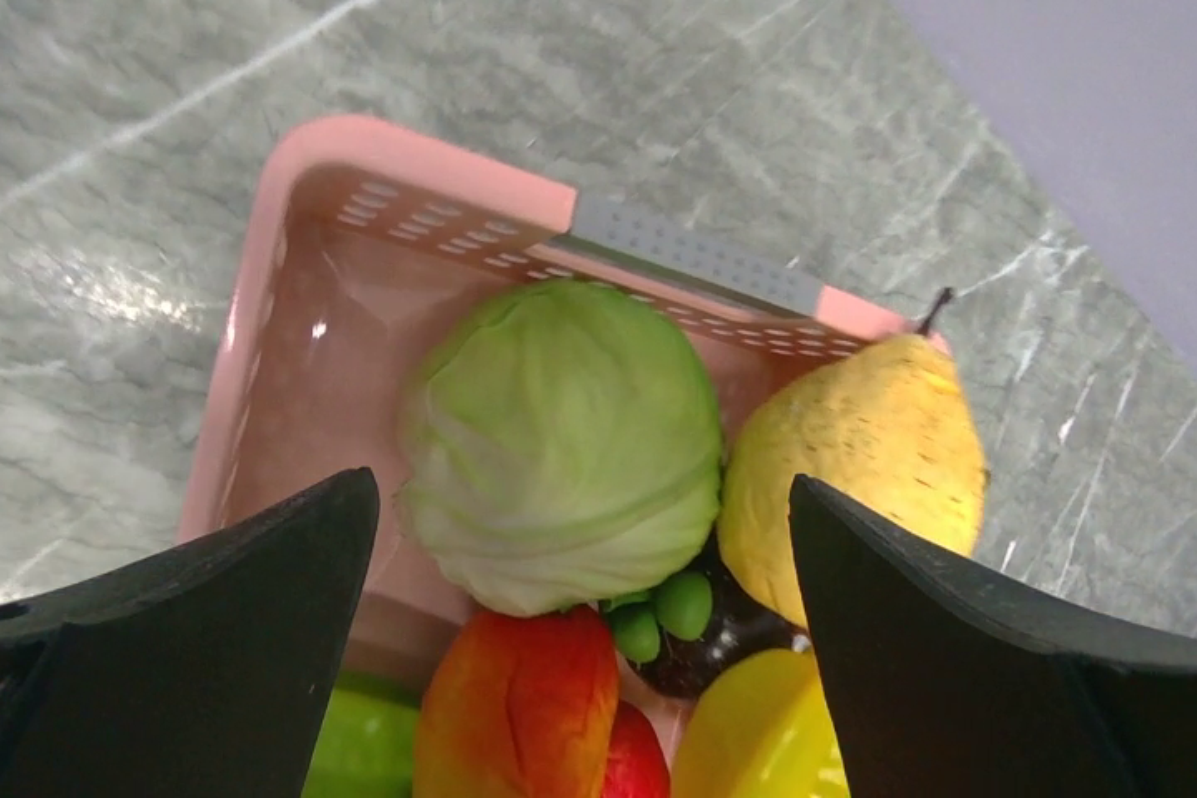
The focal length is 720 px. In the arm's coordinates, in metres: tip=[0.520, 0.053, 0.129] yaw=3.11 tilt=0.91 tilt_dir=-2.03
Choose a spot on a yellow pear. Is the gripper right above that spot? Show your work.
Yellow pear: pixel (863, 424)
Where the gripper would land: (529, 465)
Offset right in the picture ≈ 0.082 m
Offset up in the picture ≈ 0.010 m
Picture right, in the arm's axes = (cos(yaw), sin(yaw)) = (cos(3.11), sin(3.11)) = (-1.000, 0.032)
Picture up, in the arm's axes = (-sin(yaw), cos(yaw)) = (-0.032, -1.000)
Move = offset right × picture right + offset up × picture up = 0.082 × (-1.000, 0.032) + 0.010 × (-0.032, -1.000) = (-0.082, -0.007) m
New position = tip + move = (0.520, 0.053) + (-0.082, -0.007) = (0.438, 0.046) m
Distance to move = √((-0.082)² + (-0.007)²) = 0.082 m
Lined up (within 0.02 m)? 0.082 ≥ 0.02, so no
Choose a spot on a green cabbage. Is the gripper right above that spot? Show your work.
Green cabbage: pixel (561, 408)
Where the gripper would land: (529, 465)
Offset right in the picture ≈ 0.009 m
Offset up in the picture ≈ 0.014 m
Picture right, in the arm's axes = (cos(yaw), sin(yaw)) = (cos(3.11), sin(3.11)) = (-1.000, 0.032)
Picture up, in the arm's axes = (-sin(yaw), cos(yaw)) = (-0.032, -1.000)
Move = offset right × picture right + offset up × picture up = 0.009 × (-1.000, 0.032) + 0.014 × (-0.032, -1.000) = (-0.009, -0.014) m
New position = tip + move = (0.520, 0.053) + (-0.009, -0.014) = (0.511, 0.039) m
Distance to move = √((-0.009)² + (-0.014)²) = 0.017 m
Lined up (within 0.02 m)? 0.017 < 0.02, so yes
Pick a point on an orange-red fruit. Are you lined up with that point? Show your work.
Orange-red fruit: pixel (521, 694)
Where the gripper would land: (529, 465)
Offset right in the picture ≈ -0.002 m
Offset up in the picture ≈ -0.057 m
Picture right, in the arm's axes = (cos(yaw), sin(yaw)) = (cos(3.11), sin(3.11)) = (-1.000, 0.032)
Picture up, in the arm's axes = (-sin(yaw), cos(yaw)) = (-0.032, -1.000)
Move = offset right × picture right + offset up × picture up = -0.002 × (-1.000, 0.032) + (-0.057) × (-0.032, -1.000) = (0.004, 0.057) m
New position = tip + move = (0.520, 0.053) + (0.004, 0.057) = (0.524, 0.110) m
Distance to move = √(0.004² + 0.057²) = 0.057 m
Lined up (within 0.02 m)? 0.057 ≥ 0.02, so no
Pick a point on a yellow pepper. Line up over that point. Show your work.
Yellow pepper: pixel (755, 752)
Where the gripper would land: (529, 465)
Offset right in the picture ≈ 0.064 m
Offset up in the picture ≈ -0.084 m
Picture right, in the arm's axes = (cos(yaw), sin(yaw)) = (cos(3.11), sin(3.11)) = (-1.000, 0.032)
Picture up, in the arm's axes = (-sin(yaw), cos(yaw)) = (-0.032, -1.000)
Move = offset right × picture right + offset up × picture up = 0.064 × (-1.000, 0.032) + (-0.084) × (-0.032, -1.000) = (-0.061, 0.086) m
New position = tip + move = (0.520, 0.053) + (-0.061, 0.086) = (0.459, 0.139) m
Distance to move = √((-0.061)² + 0.086²) = 0.105 m
Lined up before moving (within 0.02 m)? 0.105 ≥ 0.02, so no
